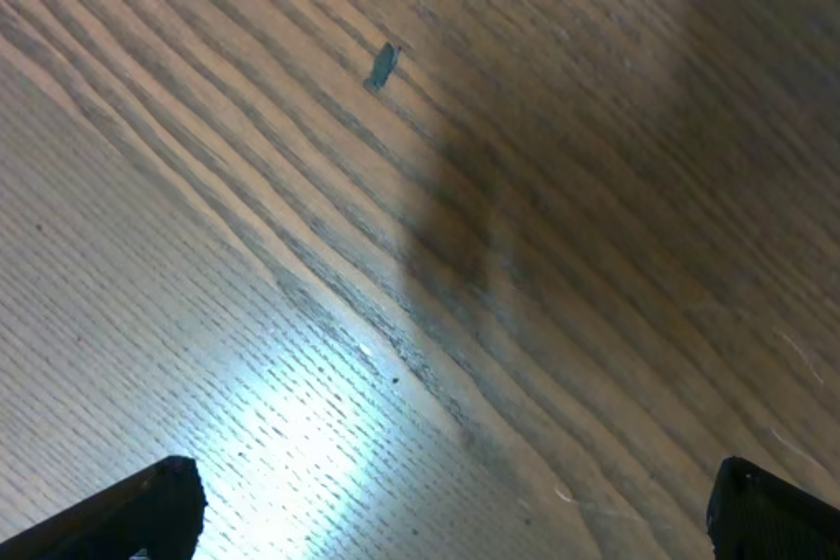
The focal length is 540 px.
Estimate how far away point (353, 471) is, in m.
0.182
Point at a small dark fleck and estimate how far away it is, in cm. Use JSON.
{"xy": [385, 60], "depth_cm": 16.4}
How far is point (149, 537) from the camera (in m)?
0.083
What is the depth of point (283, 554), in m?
0.188
